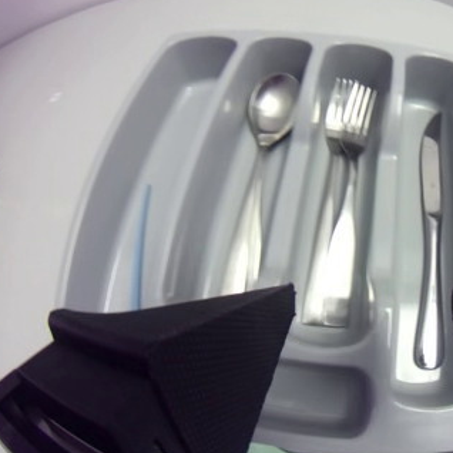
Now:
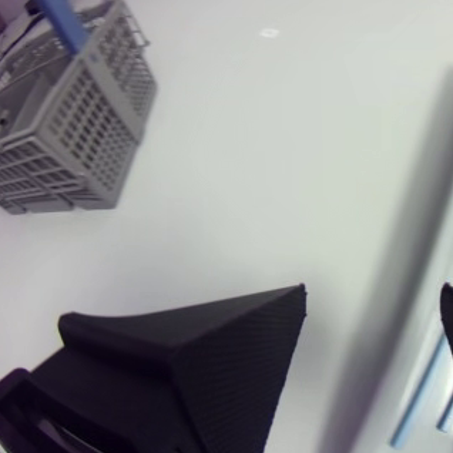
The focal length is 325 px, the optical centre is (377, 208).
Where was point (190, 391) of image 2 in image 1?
on the gripper
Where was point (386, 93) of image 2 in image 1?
[108, 121]
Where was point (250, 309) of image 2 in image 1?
on the gripper
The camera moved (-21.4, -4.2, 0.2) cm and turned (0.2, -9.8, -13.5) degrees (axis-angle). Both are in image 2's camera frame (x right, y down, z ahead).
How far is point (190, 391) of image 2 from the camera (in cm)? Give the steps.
Same point in image 1: it moves with the camera, so can't triangulate
Depth by eye ≈ 4.7 cm
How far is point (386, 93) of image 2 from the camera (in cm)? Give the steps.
Same point in image 1: (108, 121)
Lens distortion: too large to triangulate
Depth by eye ≈ 28.1 cm
